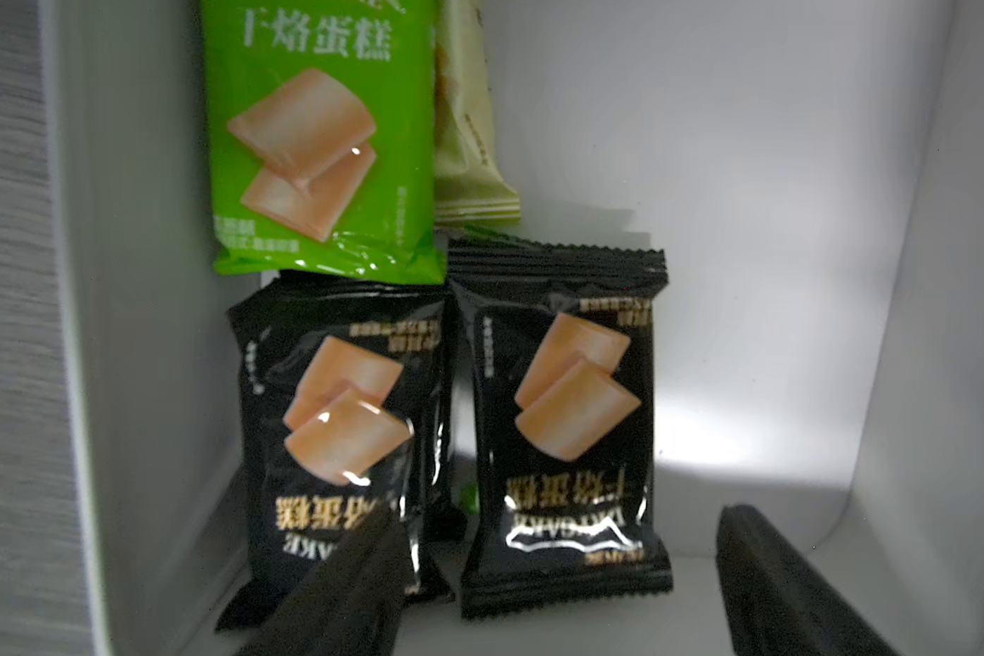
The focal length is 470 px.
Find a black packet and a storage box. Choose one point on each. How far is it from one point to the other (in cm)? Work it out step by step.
Black packet: pixel (566, 540), depth ≈ 11.6 cm
Storage box: pixel (838, 77), depth ≈ 13.1 cm
Offset in the image plane ≈ 13.6 cm
Depth offset = 13.1 - 11.6 = 1.5 cm
Straight-line distance = sqrt(offset in the image plane^2 + depth offset^2) = sqrt(13.6^2 + 1.5^2) = 13.7 cm
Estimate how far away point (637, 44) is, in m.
0.127
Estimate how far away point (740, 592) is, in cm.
9.1
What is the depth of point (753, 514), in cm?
9.4
